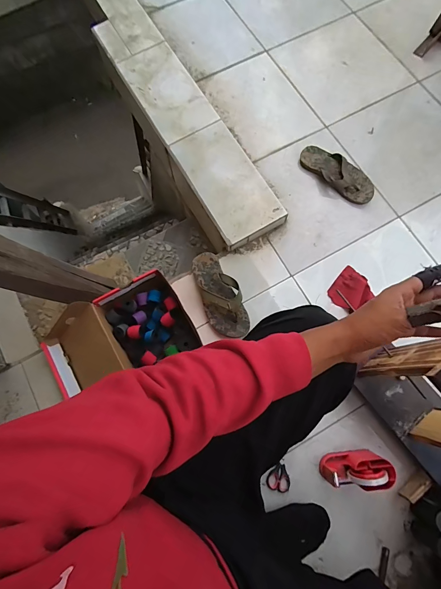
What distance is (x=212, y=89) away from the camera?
3.634 feet

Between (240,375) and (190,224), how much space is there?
86.9 cm

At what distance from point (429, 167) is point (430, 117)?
20.5 cm

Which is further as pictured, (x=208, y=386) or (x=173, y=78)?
(x=173, y=78)

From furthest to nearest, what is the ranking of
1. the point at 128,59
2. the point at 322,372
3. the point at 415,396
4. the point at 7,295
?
the point at 128,59 → the point at 7,295 → the point at 415,396 → the point at 322,372

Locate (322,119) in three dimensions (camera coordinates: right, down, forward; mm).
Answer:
(360, -621, 1077)

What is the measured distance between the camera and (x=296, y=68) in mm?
1136

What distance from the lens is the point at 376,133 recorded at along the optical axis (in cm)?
106.3

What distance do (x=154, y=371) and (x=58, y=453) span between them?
0.15 metres

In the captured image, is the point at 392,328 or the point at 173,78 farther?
the point at 173,78

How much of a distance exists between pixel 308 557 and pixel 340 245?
0.83 metres

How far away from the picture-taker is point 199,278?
89.5cm

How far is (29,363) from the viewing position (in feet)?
2.82

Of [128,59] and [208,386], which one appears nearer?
[208,386]

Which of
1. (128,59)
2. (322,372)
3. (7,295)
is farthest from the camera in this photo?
(128,59)

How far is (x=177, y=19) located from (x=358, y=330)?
142.8cm

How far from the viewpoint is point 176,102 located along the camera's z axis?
1025 millimetres

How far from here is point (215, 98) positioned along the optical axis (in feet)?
3.60

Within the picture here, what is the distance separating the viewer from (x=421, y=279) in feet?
1.34

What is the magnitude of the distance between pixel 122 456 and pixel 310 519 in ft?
2.27

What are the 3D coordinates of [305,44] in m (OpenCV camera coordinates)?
(0.330, -0.962, 1.172)

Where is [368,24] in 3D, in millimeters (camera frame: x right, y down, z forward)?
(573, -1045, 1179)

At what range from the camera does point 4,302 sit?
0.98 meters
